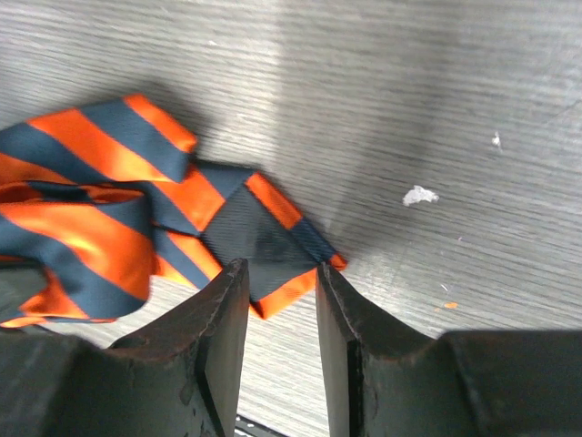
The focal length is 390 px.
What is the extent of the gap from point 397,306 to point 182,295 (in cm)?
11.0

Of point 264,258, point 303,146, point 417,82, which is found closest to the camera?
point 417,82

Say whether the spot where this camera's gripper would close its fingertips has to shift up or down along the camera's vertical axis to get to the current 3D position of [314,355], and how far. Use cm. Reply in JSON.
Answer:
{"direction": "down", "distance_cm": 4.6}

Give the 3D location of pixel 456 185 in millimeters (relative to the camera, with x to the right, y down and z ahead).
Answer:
(49, -10, 116)

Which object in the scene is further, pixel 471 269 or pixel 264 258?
pixel 264 258

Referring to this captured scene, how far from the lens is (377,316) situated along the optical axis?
0.091 meters

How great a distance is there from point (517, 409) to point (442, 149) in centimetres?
9.3

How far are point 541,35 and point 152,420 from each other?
0.109 metres

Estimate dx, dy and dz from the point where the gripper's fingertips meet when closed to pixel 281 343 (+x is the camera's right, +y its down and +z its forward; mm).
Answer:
(-1, 42, 43)

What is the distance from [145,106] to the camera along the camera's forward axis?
0.136 m

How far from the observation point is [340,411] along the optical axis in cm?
7.9

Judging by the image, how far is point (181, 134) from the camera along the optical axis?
0.446 feet

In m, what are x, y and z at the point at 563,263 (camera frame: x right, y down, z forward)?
(0.082, 0.014, 0.117)

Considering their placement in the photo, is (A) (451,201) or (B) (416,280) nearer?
(A) (451,201)

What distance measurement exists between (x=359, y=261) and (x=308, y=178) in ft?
0.122

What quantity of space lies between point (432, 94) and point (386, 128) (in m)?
0.016

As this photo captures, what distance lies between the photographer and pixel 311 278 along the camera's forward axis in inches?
6.00

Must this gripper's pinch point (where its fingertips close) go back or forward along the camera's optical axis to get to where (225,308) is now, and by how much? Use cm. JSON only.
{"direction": "back", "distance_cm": 5.3}

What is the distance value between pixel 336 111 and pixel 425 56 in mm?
28

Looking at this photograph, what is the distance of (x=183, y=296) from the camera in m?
0.202

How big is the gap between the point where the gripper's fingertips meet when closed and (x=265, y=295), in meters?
0.019

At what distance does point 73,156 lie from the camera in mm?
151

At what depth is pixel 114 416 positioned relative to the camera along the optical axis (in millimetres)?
41

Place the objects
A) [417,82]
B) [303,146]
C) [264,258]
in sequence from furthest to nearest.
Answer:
[264,258] → [303,146] → [417,82]

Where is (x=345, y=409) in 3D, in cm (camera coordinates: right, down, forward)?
(1.0, 3.4, 7.0)

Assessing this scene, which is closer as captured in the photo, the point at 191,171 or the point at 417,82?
the point at 417,82

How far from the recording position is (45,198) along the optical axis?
0.158m
